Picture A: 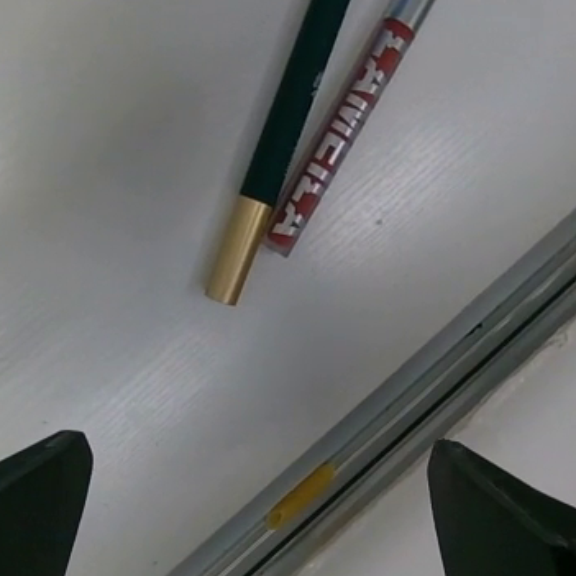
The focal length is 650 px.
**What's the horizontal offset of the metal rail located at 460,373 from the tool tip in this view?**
9.0 cm to the right

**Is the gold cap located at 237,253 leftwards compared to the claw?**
yes

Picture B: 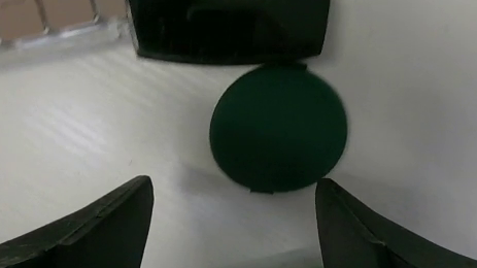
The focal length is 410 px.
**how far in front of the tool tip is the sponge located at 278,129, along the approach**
1.6 cm

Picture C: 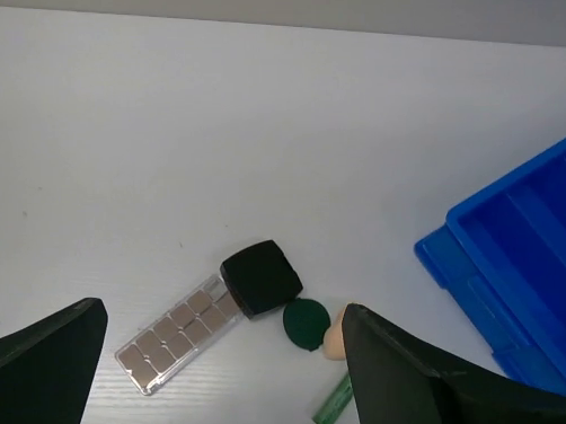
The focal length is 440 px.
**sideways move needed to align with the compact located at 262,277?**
2.7 cm to the right

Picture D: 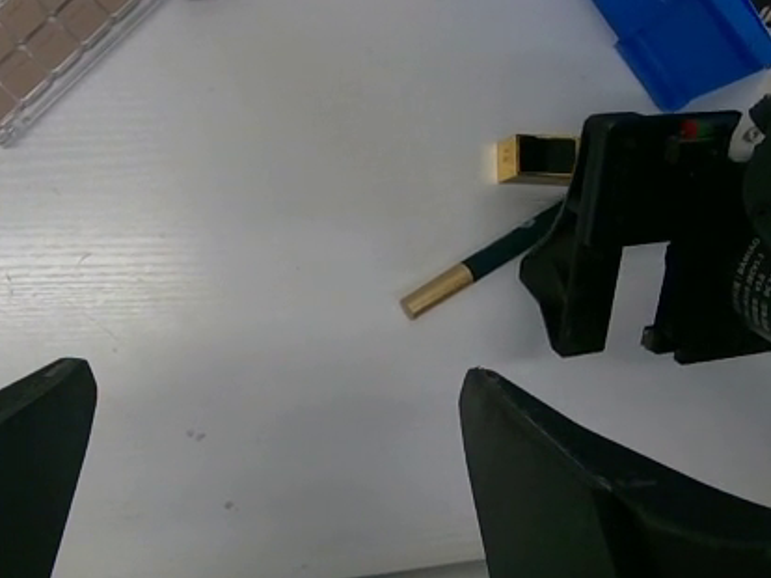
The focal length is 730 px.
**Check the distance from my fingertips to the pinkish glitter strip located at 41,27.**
28.4 cm

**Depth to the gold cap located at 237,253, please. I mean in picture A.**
23.5 cm

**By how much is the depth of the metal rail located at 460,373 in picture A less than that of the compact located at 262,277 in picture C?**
12.9 cm

